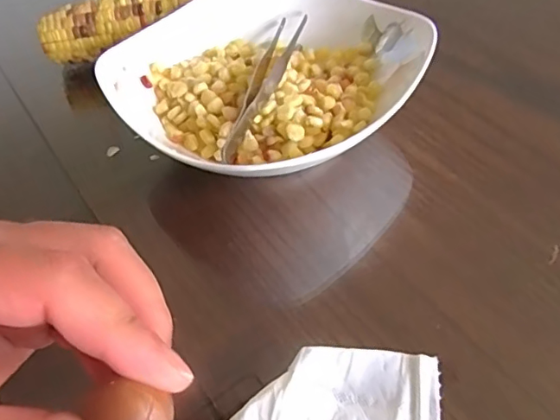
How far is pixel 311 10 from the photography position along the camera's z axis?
0.379 m

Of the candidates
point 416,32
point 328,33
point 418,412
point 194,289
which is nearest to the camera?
point 418,412

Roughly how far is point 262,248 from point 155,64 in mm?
146

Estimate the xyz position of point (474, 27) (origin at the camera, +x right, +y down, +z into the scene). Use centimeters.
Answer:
(15.1, -14.3, 42.1)

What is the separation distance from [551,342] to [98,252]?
21.3 centimetres

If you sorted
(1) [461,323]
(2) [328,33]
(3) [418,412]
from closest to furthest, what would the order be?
(3) [418,412] → (1) [461,323] → (2) [328,33]

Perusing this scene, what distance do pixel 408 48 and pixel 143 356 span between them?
253 millimetres

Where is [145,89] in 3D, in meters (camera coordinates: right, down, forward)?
(-0.088, -0.079, 0.341)

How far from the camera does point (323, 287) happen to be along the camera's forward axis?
289 mm

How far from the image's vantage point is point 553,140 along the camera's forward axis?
0.345 metres

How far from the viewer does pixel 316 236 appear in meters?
0.311

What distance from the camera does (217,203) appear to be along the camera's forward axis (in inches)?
13.33

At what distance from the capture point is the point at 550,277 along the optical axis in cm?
27.9

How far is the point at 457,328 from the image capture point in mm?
266

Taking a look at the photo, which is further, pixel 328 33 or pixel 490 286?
pixel 328 33

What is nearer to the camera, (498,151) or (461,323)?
(461,323)

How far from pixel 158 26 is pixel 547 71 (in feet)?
0.912

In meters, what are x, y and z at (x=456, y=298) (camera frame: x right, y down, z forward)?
(0.089, 0.044, 0.275)

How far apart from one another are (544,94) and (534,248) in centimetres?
13.8

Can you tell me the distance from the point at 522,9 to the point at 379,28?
0.165 m

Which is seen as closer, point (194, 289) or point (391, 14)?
point (194, 289)

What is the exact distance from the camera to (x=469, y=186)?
323 millimetres

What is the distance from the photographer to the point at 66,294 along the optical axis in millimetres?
143
